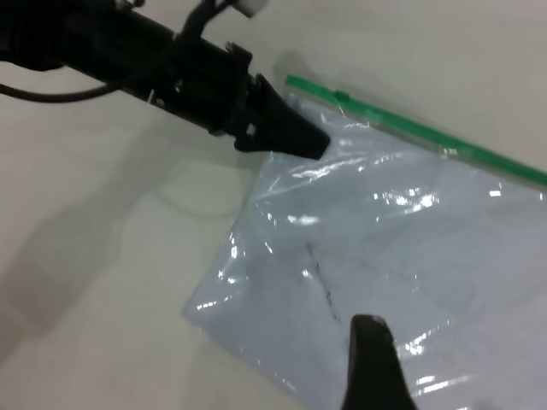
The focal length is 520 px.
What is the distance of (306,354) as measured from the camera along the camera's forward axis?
0.407m

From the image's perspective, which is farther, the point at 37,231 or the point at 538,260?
the point at 37,231

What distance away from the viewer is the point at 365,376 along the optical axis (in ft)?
0.319

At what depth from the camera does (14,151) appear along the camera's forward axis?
66.1 centimetres

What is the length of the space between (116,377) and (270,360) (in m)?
0.153

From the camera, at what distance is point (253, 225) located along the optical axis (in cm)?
47.1

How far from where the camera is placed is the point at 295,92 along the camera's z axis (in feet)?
1.658

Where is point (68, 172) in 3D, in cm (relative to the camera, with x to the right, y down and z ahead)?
(-23.0, -4.2, 60.3)

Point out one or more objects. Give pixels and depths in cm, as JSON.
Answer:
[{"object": "bag", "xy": [402, 248], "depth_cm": 40.6}]

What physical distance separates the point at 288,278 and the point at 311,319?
0.131 feet

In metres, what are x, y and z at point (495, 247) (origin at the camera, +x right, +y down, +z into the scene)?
(0.164, 0.027, 0.379)

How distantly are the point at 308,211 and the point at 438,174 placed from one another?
111 mm

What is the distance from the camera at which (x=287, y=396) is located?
401 mm

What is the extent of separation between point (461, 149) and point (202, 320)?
26.0cm

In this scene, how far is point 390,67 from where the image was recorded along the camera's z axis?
47.2 cm

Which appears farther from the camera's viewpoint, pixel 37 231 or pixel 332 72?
pixel 37 231

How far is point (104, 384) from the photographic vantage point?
0.476 metres
